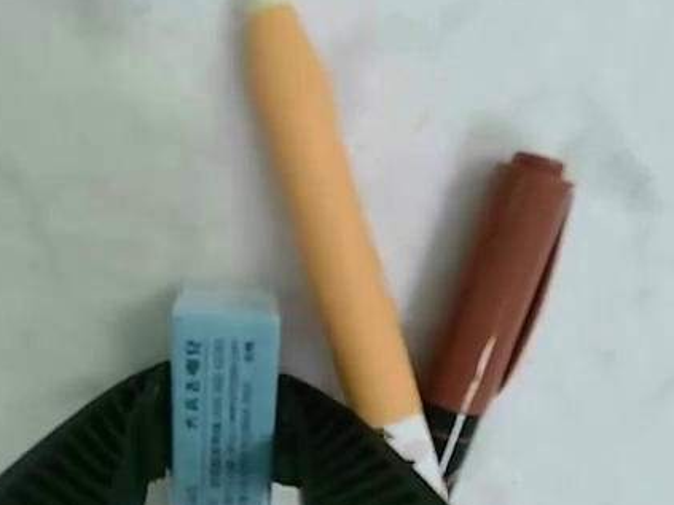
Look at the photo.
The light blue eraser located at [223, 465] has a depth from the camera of 120 millimeters.
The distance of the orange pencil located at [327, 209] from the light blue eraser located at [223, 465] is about 47 millimeters.
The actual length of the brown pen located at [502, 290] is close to 57 millimeters.
